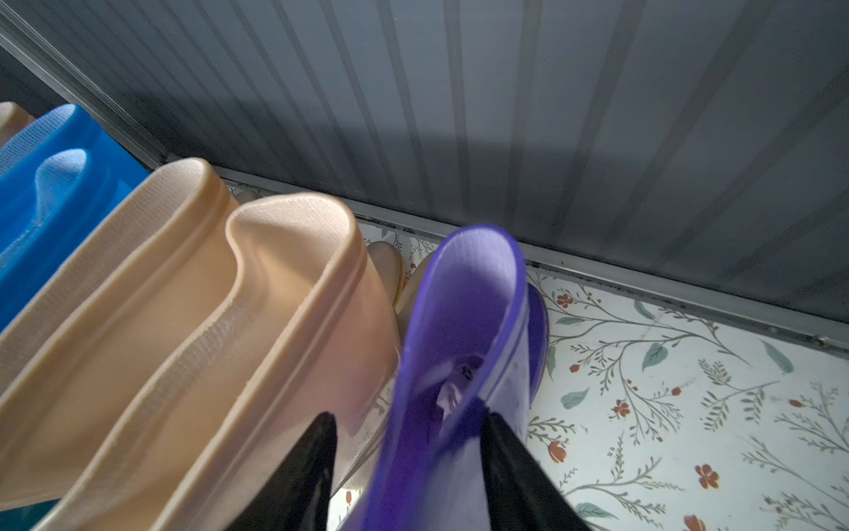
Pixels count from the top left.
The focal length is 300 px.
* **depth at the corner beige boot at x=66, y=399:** 12.7 cm
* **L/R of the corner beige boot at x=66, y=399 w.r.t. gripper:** left
